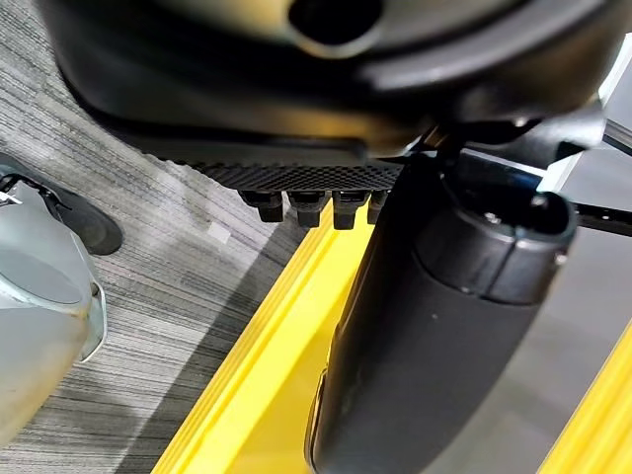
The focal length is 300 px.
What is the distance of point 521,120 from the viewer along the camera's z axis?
5.3 cm

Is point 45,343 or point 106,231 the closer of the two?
point 45,343

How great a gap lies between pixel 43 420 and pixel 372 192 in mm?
687

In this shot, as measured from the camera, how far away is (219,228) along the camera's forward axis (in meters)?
0.58

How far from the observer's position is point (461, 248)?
0.06m

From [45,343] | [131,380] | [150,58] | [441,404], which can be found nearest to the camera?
[150,58]

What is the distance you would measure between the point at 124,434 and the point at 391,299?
2.436 feet

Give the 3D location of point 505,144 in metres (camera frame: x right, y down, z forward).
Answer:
(0.032, -0.020, 0.056)

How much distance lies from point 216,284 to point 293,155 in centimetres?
59.4

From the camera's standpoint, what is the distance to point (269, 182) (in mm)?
92

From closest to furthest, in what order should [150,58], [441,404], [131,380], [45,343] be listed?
[150,58] < [441,404] < [45,343] < [131,380]

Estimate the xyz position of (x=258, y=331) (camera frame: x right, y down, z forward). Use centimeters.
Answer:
(-11.5, 13.0, 47.6)

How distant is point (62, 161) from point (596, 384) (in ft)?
2.08

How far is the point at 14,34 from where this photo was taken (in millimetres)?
380

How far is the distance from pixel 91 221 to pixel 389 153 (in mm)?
561

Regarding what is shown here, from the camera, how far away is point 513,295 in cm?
6.1

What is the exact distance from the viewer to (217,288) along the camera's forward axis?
0.61 m

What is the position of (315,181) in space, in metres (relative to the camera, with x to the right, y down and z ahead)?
(-0.005, -0.021, 0.090)

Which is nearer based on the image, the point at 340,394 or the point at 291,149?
the point at 291,149

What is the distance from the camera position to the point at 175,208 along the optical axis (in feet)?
1.74

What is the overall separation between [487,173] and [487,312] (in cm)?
2.9

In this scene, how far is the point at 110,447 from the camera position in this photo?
0.57 metres

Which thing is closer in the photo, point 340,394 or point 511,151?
point 511,151
